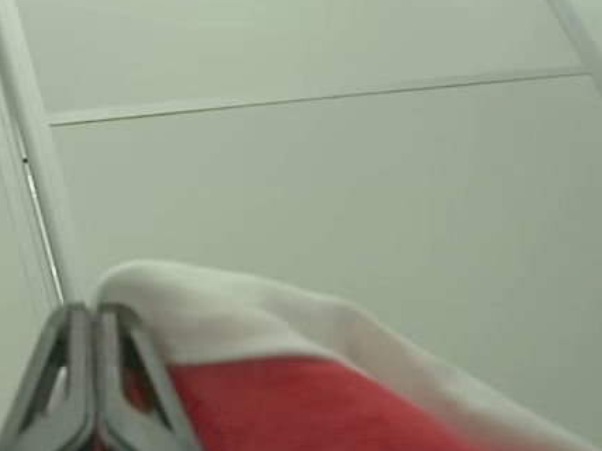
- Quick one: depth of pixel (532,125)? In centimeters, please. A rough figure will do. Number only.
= 88
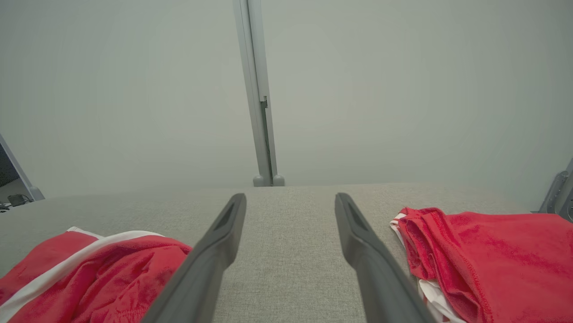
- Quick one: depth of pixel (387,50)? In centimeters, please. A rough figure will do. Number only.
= 58
